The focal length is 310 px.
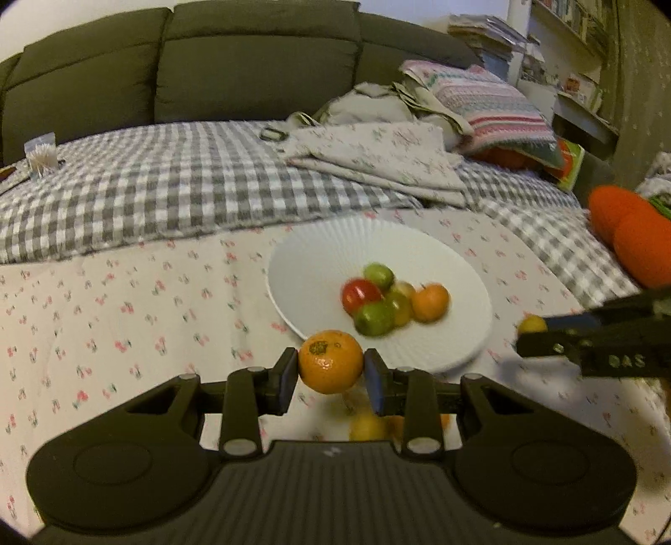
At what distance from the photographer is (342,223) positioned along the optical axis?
354 mm

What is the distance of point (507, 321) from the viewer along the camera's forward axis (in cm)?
30.6

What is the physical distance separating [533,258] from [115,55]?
110.0 centimetres

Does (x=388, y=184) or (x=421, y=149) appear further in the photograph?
(x=421, y=149)

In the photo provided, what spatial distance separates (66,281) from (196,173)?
230 millimetres

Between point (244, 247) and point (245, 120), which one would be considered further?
point (245, 120)

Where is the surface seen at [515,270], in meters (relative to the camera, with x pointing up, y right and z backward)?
(0.015, 0.244, -0.363)

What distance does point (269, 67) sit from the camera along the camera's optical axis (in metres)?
0.700

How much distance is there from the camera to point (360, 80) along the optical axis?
2.618ft

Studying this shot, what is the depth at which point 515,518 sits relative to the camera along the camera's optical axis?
0.035m

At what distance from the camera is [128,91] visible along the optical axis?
60.7 cm

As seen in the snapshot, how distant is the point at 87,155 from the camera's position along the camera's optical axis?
0.455 m

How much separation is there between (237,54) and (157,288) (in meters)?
0.740

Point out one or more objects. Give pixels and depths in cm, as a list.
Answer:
- mandarin (331, 361): 14.5 cm

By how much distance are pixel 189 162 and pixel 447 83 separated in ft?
1.973

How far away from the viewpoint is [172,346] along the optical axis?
0.790 feet

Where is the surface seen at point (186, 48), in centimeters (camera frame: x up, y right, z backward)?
(65.8, -40.8, -62.6)

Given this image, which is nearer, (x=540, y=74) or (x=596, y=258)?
(x=596, y=258)
